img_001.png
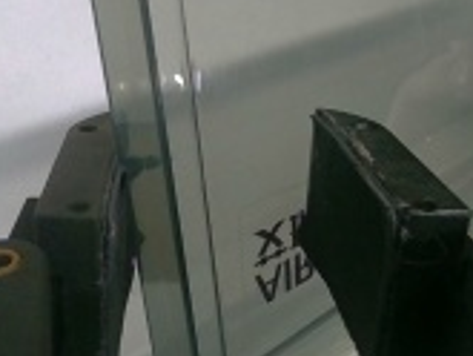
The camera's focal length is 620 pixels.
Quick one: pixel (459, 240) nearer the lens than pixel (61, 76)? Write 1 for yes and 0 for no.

1

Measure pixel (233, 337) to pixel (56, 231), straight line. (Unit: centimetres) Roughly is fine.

6

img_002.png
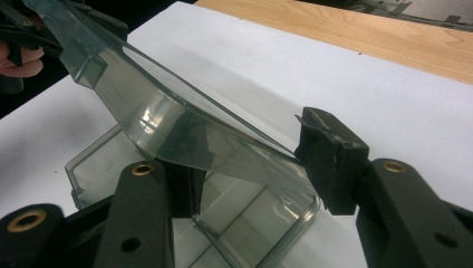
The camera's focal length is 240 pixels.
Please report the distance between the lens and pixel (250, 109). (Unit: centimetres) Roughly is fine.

26

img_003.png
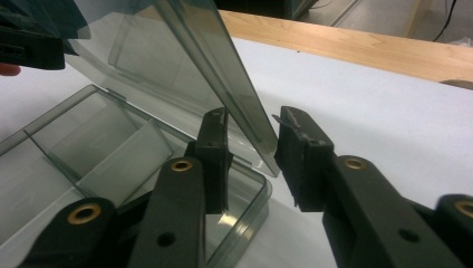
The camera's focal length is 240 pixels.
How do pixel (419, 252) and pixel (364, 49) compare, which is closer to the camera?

pixel (419, 252)

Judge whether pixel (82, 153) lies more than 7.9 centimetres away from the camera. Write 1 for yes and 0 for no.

1

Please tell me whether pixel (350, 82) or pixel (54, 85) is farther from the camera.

pixel (54, 85)

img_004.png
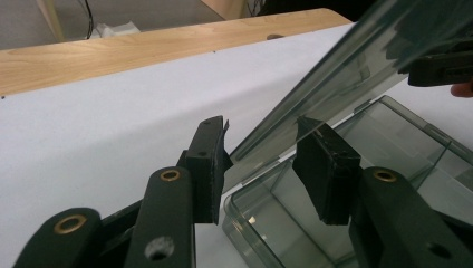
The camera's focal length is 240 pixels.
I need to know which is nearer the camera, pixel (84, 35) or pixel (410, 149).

pixel (410, 149)

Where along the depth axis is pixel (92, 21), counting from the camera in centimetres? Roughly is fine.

138

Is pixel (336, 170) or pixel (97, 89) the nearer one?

pixel (336, 170)

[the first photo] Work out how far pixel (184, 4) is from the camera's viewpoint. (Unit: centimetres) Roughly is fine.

12

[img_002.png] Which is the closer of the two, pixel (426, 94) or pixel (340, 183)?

pixel (340, 183)

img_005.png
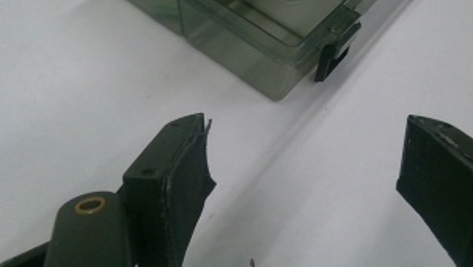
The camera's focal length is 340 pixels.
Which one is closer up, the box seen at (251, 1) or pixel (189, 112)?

pixel (189, 112)

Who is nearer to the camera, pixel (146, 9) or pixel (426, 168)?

pixel (426, 168)

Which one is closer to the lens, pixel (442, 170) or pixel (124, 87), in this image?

pixel (442, 170)

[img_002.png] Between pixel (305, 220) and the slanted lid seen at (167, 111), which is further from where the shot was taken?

pixel (305, 220)

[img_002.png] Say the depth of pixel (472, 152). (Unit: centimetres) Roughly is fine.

17

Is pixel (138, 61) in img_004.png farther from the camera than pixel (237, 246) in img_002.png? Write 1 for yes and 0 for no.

1

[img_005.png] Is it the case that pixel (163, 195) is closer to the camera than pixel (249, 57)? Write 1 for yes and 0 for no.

1

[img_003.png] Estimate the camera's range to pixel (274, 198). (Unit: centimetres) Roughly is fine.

16

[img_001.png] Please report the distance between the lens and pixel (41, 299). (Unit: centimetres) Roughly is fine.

6

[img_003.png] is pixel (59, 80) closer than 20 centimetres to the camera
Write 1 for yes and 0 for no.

0

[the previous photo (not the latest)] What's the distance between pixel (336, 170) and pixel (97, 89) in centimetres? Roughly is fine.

22

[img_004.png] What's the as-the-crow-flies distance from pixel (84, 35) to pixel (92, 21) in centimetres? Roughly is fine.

16

